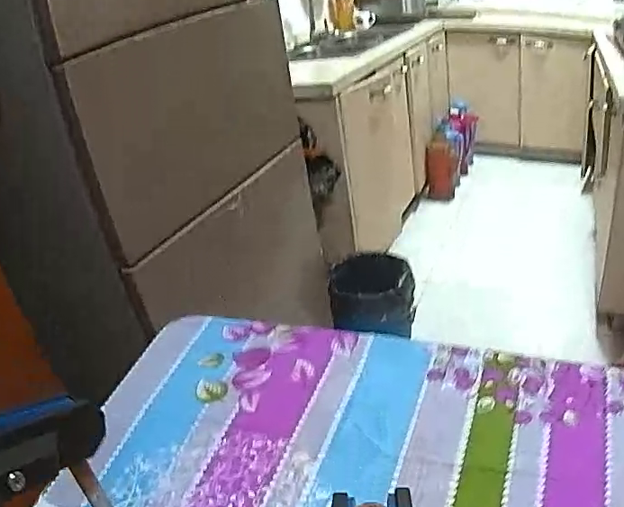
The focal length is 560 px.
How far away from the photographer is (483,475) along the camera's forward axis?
18.01 inches

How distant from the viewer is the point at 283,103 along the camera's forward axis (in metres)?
1.187

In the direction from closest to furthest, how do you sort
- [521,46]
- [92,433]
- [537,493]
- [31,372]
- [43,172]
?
[92,433]
[537,493]
[43,172]
[31,372]
[521,46]

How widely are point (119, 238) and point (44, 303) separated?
32.5 cm

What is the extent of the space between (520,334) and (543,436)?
4.279 feet

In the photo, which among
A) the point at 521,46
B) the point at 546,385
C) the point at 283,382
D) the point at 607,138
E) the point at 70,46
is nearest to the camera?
the point at 546,385

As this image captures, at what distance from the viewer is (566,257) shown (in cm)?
206.0

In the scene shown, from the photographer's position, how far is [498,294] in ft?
6.281

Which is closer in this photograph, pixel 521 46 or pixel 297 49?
pixel 297 49

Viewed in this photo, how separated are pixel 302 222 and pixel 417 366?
0.783 metres

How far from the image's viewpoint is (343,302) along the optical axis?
1561 millimetres

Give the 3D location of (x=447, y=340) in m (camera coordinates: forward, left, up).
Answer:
(1.731, -0.438, -0.276)

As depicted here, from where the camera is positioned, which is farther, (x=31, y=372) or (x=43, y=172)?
(x=31, y=372)

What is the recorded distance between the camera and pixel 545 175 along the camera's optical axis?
8.986 feet

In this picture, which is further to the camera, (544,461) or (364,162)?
(364,162)

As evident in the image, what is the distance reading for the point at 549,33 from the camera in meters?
2.508

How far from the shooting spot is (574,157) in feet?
9.144

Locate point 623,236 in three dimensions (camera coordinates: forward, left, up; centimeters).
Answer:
(143.6, -89.6, 8.8)

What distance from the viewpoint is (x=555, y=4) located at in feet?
9.249

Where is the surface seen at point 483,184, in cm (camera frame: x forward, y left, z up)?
(273.0, -85.7, 37.7)

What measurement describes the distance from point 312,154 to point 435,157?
39.97 inches

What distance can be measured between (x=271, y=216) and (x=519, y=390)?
76.4 cm

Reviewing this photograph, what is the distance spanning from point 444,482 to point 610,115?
149.2cm
